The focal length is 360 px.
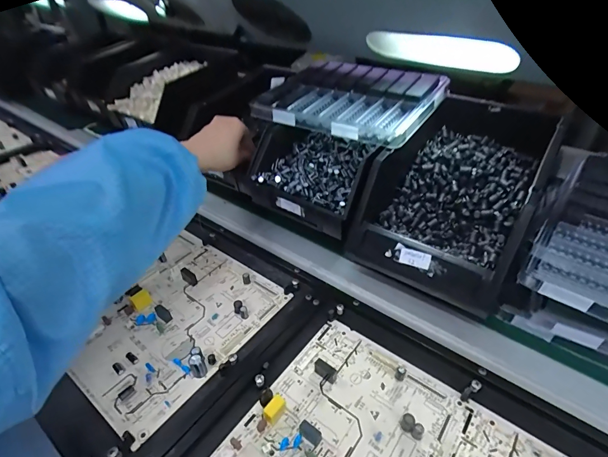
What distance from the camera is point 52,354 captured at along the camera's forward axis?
28.1cm

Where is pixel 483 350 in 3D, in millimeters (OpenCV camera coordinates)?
(170, 116, 336)

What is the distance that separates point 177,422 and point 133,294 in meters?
0.153

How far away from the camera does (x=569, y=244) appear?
0.331m

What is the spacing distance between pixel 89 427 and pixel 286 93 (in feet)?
1.367

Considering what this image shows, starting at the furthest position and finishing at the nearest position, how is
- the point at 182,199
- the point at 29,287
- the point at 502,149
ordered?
the point at 502,149 → the point at 182,199 → the point at 29,287

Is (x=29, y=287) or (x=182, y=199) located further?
(x=182, y=199)

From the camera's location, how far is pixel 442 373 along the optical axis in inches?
12.90

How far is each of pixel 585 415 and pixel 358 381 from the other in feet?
0.619

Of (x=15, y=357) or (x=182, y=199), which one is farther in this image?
(x=182, y=199)

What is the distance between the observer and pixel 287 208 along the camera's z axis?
17.39 inches

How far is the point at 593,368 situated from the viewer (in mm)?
321

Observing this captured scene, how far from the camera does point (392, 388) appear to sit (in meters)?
0.319

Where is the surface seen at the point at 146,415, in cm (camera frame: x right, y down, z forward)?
(-13.4, 15.9, 30.5)

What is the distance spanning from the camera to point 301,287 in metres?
0.406

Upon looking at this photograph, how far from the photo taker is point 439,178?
1.416 feet

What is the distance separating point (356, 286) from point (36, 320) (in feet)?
0.953

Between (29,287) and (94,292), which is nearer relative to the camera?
(29,287)

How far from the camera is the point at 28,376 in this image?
230 mm

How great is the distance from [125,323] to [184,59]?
558 millimetres

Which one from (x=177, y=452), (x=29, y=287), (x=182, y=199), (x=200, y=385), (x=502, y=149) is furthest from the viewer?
(x=502, y=149)

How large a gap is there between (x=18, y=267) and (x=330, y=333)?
265 millimetres

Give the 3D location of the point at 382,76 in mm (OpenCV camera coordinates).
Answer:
(106, -204, 478)
